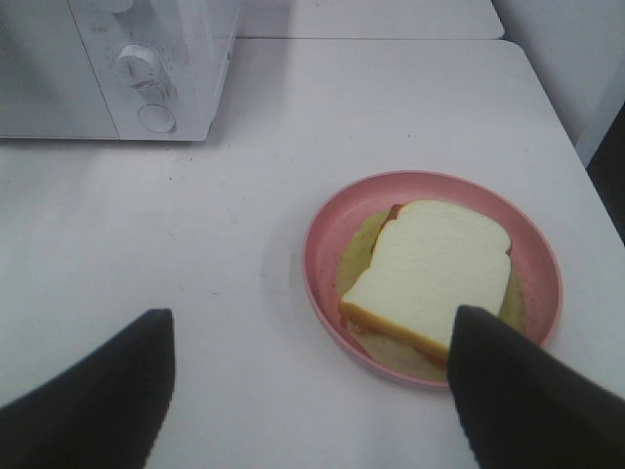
If only the left half of the picture were blacked out, would the white round knob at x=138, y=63 be mostly blacked out too?
Answer:
Yes.
To bring the white round knob to the middle of the view, should the viewport pan left or right?
Answer:
Left.
